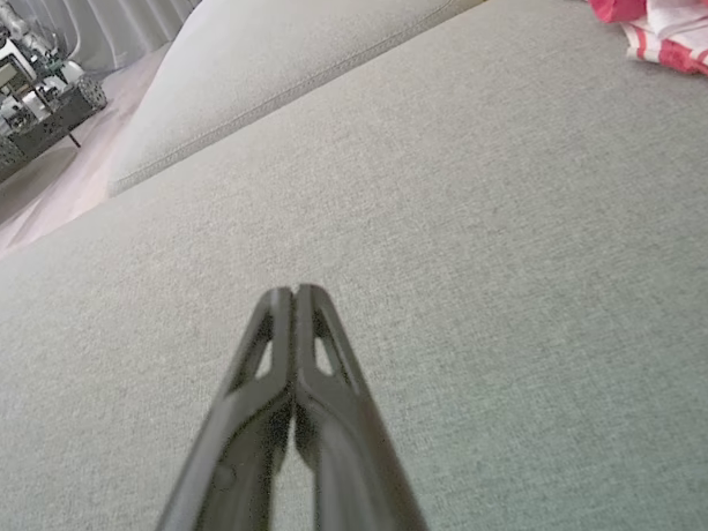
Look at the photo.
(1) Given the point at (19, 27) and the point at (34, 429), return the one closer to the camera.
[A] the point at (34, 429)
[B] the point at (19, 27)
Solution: A
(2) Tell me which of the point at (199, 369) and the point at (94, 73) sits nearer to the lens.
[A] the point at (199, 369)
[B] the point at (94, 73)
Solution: A
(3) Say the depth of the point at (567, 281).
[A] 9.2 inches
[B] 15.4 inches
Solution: A
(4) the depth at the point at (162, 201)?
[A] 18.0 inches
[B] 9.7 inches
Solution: A
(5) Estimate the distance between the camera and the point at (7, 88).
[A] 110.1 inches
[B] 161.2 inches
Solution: A
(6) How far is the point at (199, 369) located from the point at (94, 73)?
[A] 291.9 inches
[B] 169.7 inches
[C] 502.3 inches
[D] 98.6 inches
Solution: B
